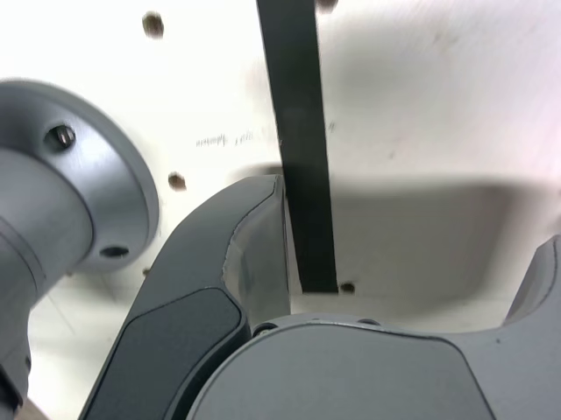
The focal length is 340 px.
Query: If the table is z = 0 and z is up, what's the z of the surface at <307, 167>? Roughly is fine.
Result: 0 cm
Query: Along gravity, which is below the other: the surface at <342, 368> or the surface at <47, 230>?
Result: the surface at <47, 230>
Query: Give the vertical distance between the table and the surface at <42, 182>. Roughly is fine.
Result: 3 cm
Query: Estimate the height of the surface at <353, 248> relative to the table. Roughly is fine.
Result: 0 cm
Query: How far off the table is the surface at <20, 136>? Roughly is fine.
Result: 2 cm
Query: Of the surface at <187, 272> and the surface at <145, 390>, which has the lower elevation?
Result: the surface at <187, 272>
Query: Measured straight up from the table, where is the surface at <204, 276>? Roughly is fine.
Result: 8 cm
